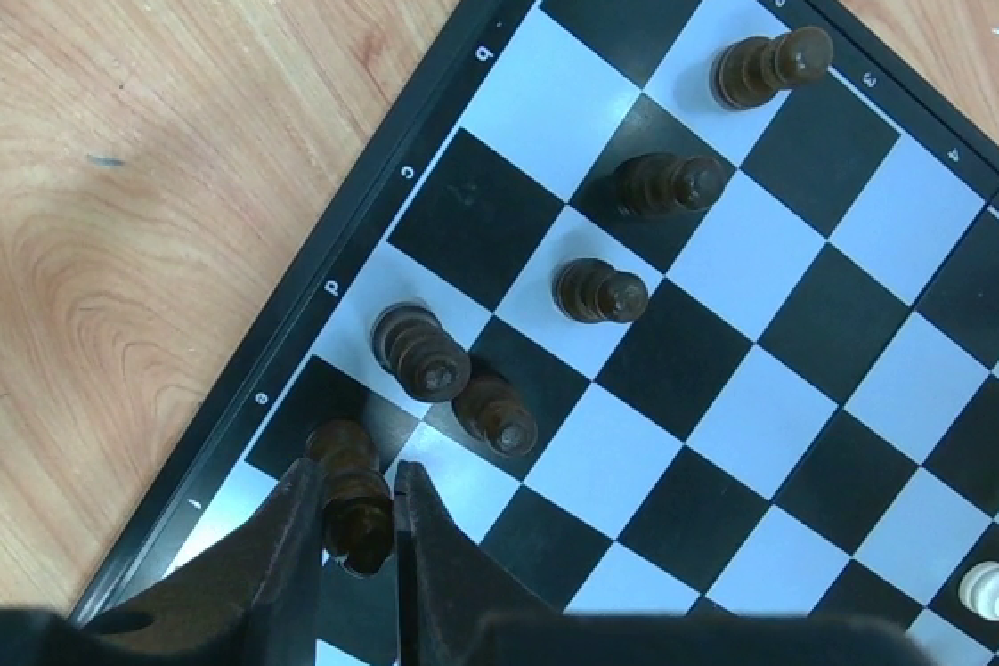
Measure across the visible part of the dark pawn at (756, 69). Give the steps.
True size ≈ 2.7 cm
Edges: (714, 88), (830, 38)
Apparent size = √((830 − 714)² + (88 − 38)²) = 126 px
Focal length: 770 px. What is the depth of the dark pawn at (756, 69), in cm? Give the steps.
Distance = focal length × true size / apparent size = 770 × 2.7 / 126 = 16.5 cm
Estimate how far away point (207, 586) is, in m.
0.084
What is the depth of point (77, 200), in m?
0.185
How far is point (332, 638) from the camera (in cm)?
20.0
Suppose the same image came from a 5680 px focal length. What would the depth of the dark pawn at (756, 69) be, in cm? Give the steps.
Distance = focal length × true size / apparent size = 5680 × 2.7 / 126 = 121.7 cm
